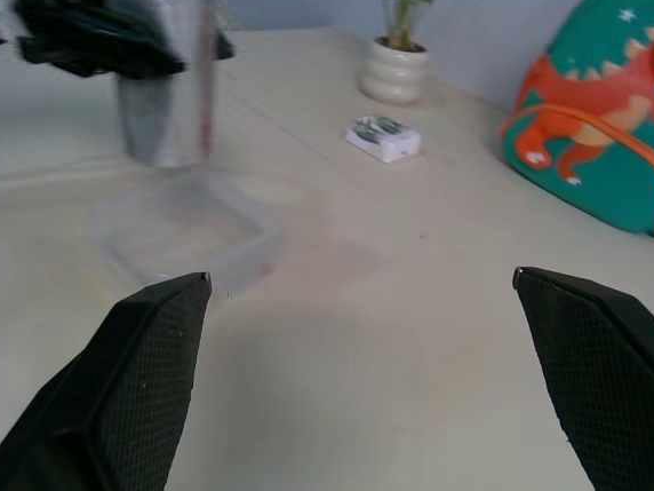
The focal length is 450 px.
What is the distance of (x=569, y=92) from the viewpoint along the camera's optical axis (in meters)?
0.50

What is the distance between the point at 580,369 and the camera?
7.7 centimetres

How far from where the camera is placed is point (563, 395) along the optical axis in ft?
0.27

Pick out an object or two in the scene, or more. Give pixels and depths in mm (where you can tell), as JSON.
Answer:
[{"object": "jar", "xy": [183, 119]}, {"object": "box", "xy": [190, 228], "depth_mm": 376}]

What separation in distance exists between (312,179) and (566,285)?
400 mm

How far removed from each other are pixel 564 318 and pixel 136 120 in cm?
27.8

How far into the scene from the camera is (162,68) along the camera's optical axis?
25.7 cm

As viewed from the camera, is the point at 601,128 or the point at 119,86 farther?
the point at 601,128

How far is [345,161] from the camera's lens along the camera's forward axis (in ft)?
1.69

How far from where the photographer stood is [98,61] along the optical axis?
0.822 ft

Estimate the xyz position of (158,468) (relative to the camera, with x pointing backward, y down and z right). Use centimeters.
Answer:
(-7.1, 3.5, -2.7)

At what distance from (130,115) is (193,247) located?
11.4cm

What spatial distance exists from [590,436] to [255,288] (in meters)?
0.28

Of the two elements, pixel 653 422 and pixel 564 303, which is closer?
pixel 653 422

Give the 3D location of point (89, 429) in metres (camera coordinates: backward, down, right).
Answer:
(-0.056, 0.023, -0.029)

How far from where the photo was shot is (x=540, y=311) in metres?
0.09

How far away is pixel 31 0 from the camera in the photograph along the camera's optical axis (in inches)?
9.15
